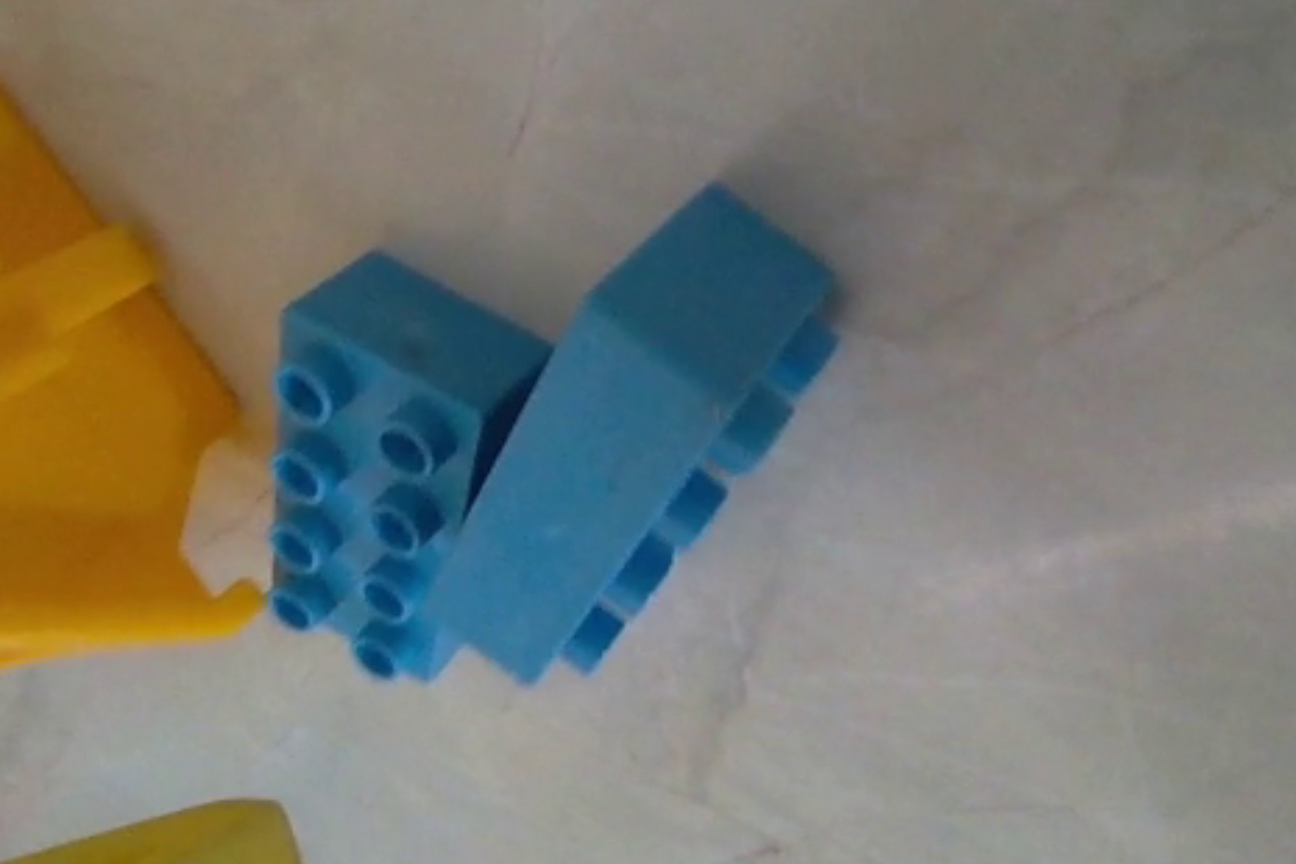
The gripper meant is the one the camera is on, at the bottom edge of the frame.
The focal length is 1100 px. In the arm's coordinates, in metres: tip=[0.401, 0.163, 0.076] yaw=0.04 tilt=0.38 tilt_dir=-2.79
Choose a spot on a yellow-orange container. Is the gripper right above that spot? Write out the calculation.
Yellow-orange container: at (23, 436)
Where the gripper would land: (972, 465)
Error right in the image ≈ -0.127 m
Error up in the image ≈ -0.001 m
Image right, in the arm's axes = (cos(yaw), sin(yaw)) = (cos(0.04), sin(0.04)) = (0.999, 0.040)
Image up, in the arm's axes = (-sin(yaw), cos(yaw)) = (-0.040, 0.999)
Move = error right · image right + error up · image up = -0.127 · (0.999, 0.040) + (-0.001) · (-0.040, 0.999) = (-0.127, -0.006) m
Target = tip + move = (0.401, 0.163) + (-0.127, -0.006) = (0.274, 0.157) m
Length of the move = √((-0.127)² + (-0.006)²) = 0.127 m
Lined up (within 0.02 m)? 0.127 ≥ 0.02, so no
